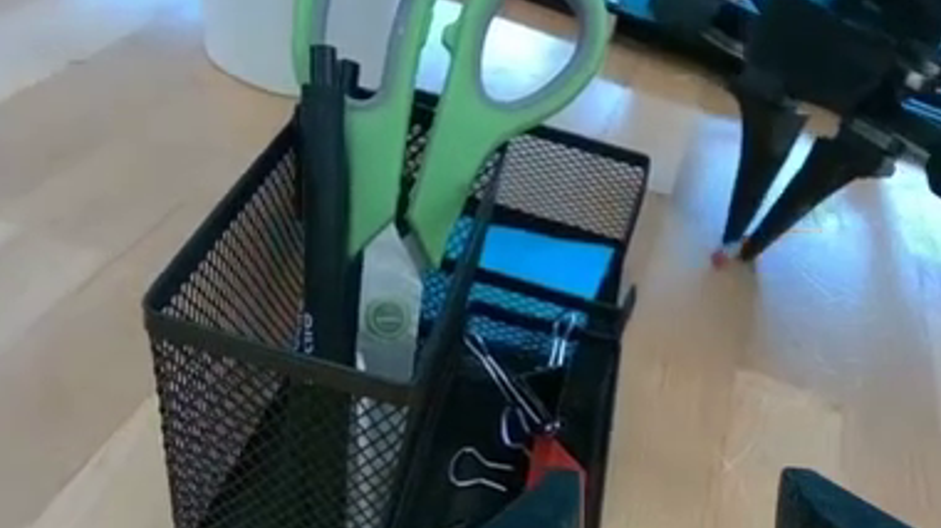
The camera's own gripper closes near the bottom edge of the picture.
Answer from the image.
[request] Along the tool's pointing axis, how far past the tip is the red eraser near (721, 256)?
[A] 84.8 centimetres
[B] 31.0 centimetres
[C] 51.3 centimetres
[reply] B
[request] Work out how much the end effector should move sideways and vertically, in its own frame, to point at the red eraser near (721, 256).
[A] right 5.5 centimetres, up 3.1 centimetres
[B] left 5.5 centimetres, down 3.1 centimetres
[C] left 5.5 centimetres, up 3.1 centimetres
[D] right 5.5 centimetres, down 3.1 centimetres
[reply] D
